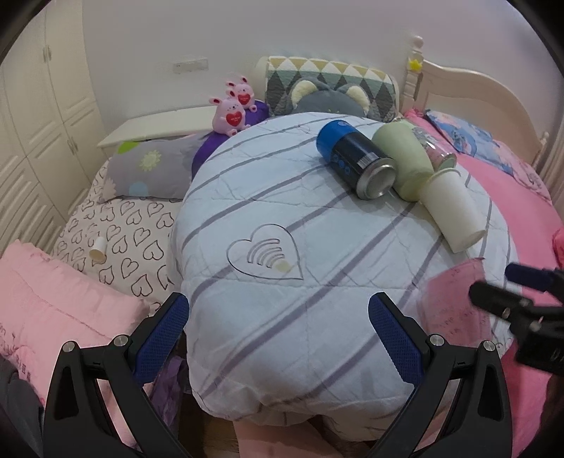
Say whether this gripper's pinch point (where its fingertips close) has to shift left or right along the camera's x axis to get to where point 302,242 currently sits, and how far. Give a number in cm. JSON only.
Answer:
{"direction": "right", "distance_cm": 2.4}

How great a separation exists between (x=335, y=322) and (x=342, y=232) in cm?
9.5

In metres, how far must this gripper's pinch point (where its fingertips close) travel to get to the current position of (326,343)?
0.065

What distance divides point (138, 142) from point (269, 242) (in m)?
1.152

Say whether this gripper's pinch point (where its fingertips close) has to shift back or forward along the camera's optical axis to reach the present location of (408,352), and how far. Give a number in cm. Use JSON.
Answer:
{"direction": "back", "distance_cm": 6.6}

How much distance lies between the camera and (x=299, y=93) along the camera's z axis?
82.4 centimetres

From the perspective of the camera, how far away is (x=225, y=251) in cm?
19.9

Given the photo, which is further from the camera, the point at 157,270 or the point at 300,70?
the point at 300,70

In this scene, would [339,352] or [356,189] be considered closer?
[339,352]

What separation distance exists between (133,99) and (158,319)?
1760mm

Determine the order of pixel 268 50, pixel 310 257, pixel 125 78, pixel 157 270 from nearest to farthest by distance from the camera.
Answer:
pixel 310 257
pixel 157 270
pixel 268 50
pixel 125 78

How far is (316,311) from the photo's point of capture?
0.535 feet

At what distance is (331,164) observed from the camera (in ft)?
0.919

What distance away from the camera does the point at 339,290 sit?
175mm

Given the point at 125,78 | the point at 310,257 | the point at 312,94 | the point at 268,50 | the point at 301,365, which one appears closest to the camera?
the point at 301,365

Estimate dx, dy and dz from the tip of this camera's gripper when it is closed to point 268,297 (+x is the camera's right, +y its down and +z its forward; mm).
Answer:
(-7, 19, 41)

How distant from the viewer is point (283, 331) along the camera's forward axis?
0.154m

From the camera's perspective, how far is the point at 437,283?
131mm

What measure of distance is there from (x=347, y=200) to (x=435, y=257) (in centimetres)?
12.6

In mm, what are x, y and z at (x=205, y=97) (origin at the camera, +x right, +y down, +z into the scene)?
(-459, -855, 1141)

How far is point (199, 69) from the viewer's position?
98.6cm

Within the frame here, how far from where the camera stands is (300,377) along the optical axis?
133 millimetres

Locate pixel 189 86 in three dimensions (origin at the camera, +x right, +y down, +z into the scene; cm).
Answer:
(-55.9, -92.1, 107.6)

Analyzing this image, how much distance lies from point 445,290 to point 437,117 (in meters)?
1.265

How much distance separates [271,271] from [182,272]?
10.0 centimetres

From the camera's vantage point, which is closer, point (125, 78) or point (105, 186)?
point (105, 186)

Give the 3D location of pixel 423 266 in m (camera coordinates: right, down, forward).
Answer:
(0.154, 0.036, 0.190)
